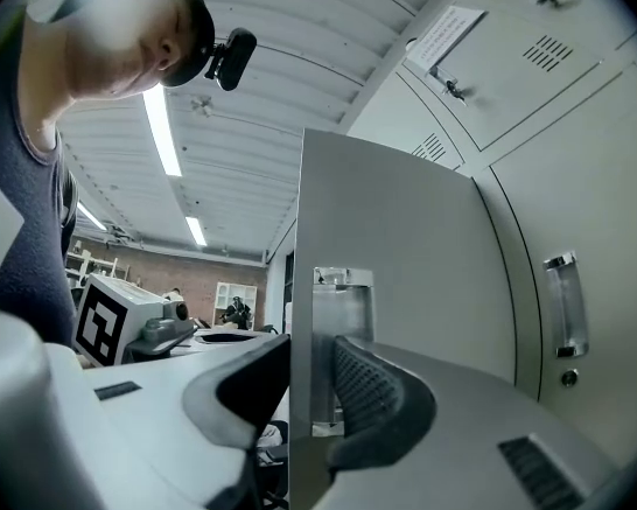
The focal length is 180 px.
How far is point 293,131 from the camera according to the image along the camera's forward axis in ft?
5.12

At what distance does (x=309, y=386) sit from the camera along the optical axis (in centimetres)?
10.4

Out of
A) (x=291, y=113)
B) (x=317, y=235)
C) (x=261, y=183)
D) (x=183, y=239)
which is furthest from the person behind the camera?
(x=183, y=239)

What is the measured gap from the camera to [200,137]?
148.5cm

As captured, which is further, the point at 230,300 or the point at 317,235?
the point at 230,300

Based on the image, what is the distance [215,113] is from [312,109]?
3.079 feet

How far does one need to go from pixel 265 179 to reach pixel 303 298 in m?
2.43

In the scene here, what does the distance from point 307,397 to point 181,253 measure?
4830mm

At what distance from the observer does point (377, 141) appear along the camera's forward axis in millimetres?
422

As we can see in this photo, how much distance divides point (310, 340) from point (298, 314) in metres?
0.02

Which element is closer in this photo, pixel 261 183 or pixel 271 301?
pixel 261 183

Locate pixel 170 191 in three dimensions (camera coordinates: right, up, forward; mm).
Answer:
(-2237, 945, 2128)

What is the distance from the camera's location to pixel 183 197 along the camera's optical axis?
94.04 inches

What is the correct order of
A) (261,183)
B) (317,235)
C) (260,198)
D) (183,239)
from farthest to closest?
(183,239) > (260,198) > (261,183) > (317,235)

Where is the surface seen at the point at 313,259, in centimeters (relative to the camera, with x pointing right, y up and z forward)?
(-0.4, -0.3, 12.5)

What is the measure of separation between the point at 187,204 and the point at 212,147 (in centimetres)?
144.9

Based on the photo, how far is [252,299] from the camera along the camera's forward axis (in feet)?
13.58

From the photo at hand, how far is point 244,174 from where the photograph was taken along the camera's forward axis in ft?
6.85

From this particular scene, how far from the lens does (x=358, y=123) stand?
0.53 metres

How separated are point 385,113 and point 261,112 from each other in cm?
151.8

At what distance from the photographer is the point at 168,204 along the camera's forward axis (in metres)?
2.40

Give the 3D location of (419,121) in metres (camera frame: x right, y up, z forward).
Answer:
(0.214, 0.279, 0.291)
